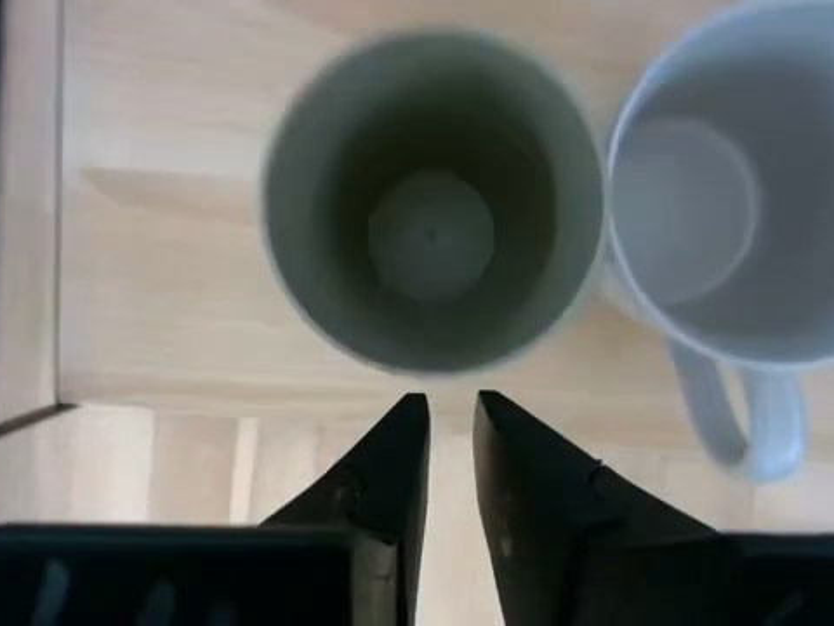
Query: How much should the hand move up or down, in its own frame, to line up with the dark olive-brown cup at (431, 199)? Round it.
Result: Up: 2 centimetres.
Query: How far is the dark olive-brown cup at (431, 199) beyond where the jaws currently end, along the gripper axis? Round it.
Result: About 15 centimetres.
